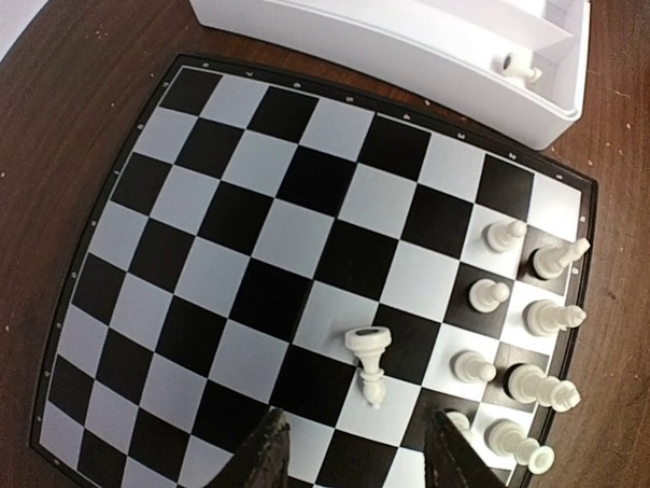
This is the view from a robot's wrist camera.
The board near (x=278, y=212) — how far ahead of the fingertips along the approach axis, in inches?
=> For the fingertips to be even with the board near (x=278, y=212), the arm must advance 4.0 inches.
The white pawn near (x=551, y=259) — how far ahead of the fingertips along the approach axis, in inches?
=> For the fingertips to be even with the white pawn near (x=551, y=259), the arm must advance 3.2 inches.
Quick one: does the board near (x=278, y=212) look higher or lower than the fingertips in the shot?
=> In the shot, the board near (x=278, y=212) appears higher than the fingertips.
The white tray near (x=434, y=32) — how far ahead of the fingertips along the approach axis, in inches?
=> For the fingertips to be even with the white tray near (x=434, y=32), the arm must advance 7.8 inches.
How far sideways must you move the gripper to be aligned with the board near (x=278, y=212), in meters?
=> Measured left/right from the fingertips, the board near (x=278, y=212) sits 0.039 meters left.
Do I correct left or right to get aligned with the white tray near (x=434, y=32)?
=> The side of the gripper that the white tray near (x=434, y=32) is on is the right.
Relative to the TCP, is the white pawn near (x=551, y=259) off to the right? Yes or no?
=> Yes.
